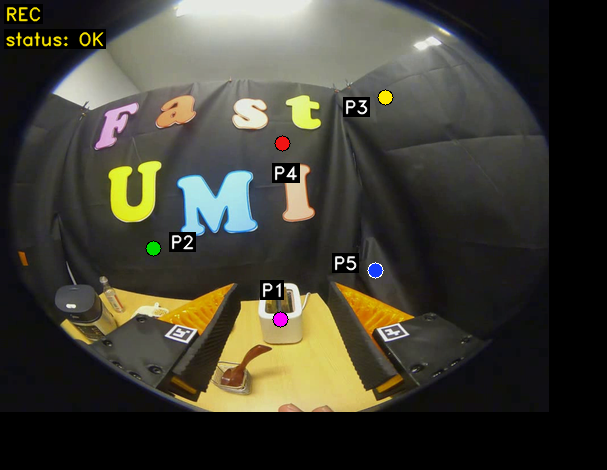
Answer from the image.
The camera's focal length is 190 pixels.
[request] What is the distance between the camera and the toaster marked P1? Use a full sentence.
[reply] The estimated depth of the toaster marked P1 from the camera is 39.8 cm.
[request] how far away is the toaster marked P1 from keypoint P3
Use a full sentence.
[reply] The distance from keypoint P3 to the toaster marked P1 is 114.9 cm.
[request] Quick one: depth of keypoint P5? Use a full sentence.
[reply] In this image, the depth of keypoint P5 is roughly 75.5 cm.
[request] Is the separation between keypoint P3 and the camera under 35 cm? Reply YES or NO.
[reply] NO
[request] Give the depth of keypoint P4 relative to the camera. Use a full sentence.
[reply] Keypoint P4 sits 90.0 cm from the camera.
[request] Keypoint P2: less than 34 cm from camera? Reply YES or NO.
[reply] NO
